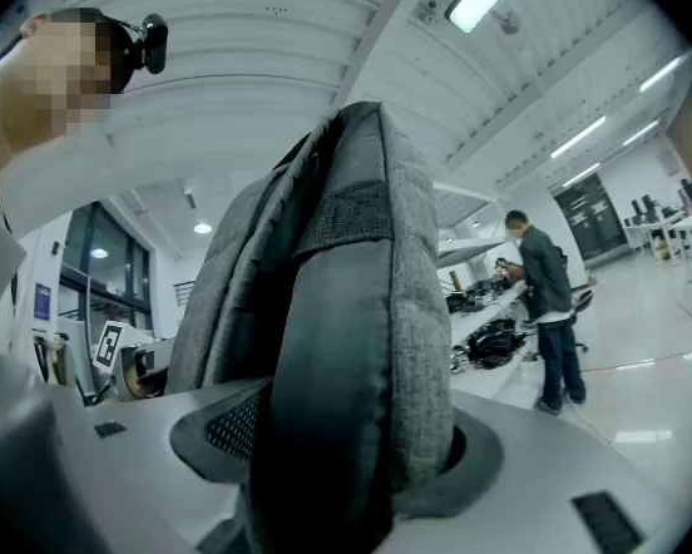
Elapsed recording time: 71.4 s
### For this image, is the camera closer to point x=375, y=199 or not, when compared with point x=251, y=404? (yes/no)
No.

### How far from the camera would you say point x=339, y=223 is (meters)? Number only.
0.088

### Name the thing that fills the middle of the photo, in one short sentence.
It is a padded grey fabric item with a black strap, which looks like a bag.

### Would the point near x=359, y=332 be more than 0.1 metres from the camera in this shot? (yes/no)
No.

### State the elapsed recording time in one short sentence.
The elapsed recording time is 71.4 s.

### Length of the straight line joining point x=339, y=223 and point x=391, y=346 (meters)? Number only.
0.059

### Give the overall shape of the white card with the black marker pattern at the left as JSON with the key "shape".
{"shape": "square"}

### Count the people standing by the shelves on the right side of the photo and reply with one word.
One

